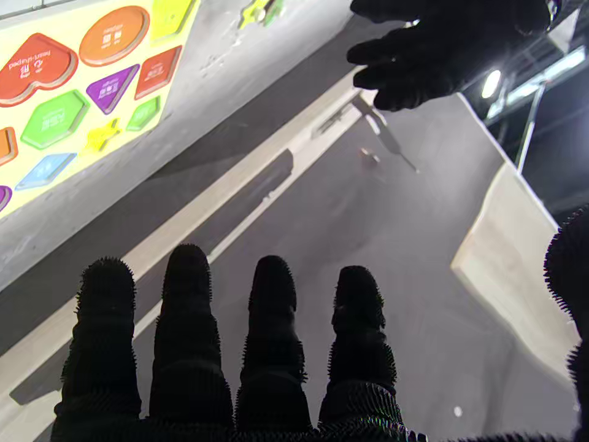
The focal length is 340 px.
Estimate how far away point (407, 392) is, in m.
0.659
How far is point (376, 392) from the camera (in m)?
0.092
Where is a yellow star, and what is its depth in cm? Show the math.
Position in the image: (103, 134)
Edges: (85, 146), (120, 129)
Size in pixels = sqrt((120 - 85)^2 + (146 - 129)^2) = 39 px
Physical size: about 3.8 cm
Depth = focal length * physical size / size in pixels = 340 * 3.8 / 39 = 33.1 cm
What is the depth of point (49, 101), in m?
0.225
